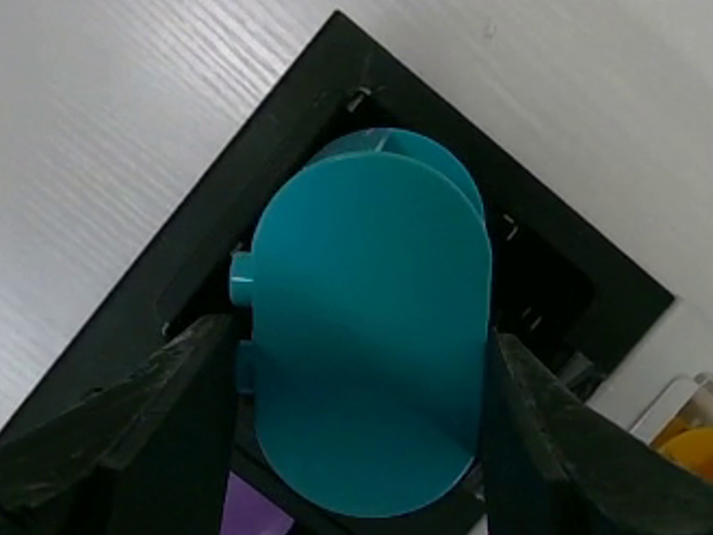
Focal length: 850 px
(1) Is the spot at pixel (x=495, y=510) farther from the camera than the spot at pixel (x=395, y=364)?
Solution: no
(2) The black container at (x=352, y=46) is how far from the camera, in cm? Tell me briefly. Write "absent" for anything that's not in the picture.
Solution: Looks like 19.3 centimetres.
